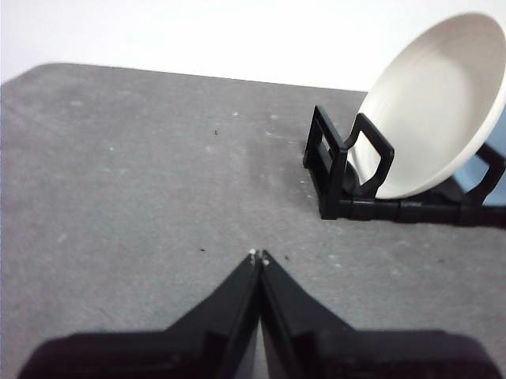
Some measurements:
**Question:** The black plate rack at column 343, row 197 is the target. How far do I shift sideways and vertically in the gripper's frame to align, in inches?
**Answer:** 3.4 in right, 2.5 in down

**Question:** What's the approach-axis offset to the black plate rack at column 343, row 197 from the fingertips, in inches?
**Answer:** 8.9 in

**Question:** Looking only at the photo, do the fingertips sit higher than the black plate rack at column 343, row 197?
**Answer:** no

